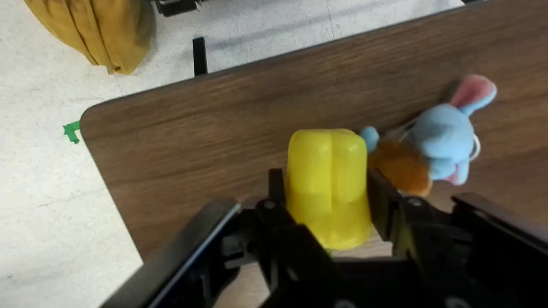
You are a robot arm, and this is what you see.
**From where the camera stands, is pixel 135,201 or pixel 408,161 closer?**
pixel 408,161

**Depth estimate for pixel 439,69, please. Use m.**
0.191

**Work out whether pixel 40,160 or pixel 279,173 is the more distant one.**
pixel 40,160

